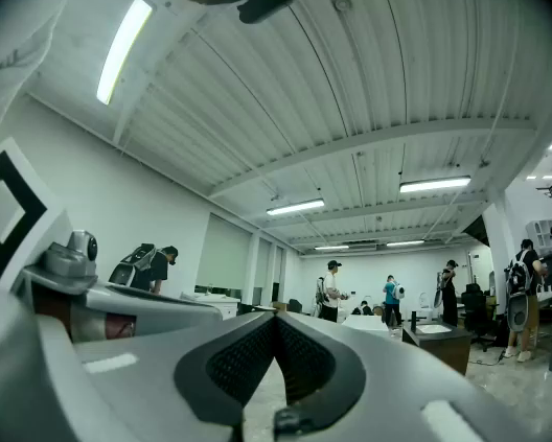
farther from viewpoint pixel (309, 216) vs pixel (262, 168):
Pixel (309, 216)
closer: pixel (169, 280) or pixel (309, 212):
Pixel (169, 280)
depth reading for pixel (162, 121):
1.64 metres
